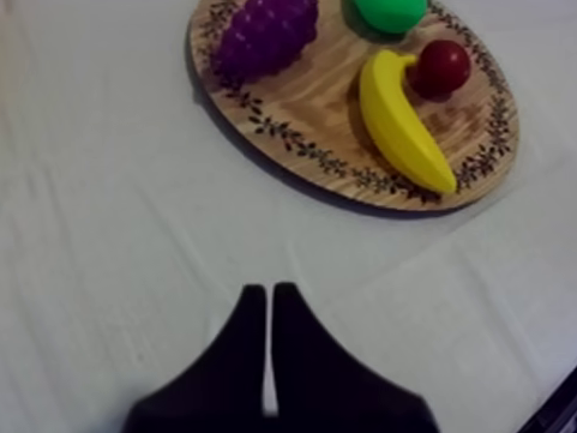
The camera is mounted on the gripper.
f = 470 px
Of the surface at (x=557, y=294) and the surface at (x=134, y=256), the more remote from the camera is the surface at (x=557, y=294).
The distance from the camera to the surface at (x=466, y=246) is 35.4 centimetres.
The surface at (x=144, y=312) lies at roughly 27.3 centimetres from the camera.
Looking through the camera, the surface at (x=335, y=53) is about 41.8 centimetres away.
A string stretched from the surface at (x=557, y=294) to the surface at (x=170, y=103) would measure 36.7 centimetres.
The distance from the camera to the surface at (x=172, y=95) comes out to 35.4 centimetres.
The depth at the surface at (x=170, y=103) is 35.1 centimetres.
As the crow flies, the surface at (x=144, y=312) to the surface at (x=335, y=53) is 29.0 centimetres.
